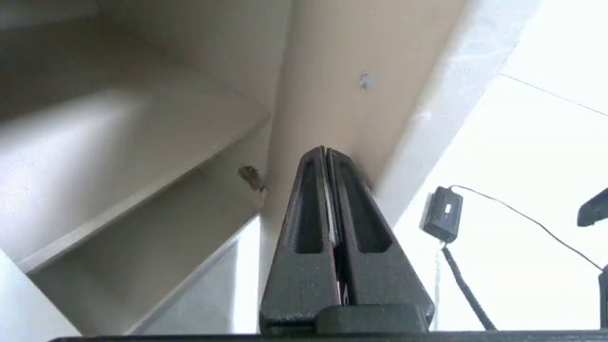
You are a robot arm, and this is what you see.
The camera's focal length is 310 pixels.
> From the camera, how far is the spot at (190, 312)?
26.7 inches
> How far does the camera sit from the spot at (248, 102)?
21.2 inches
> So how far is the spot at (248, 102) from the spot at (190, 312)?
18.8 inches
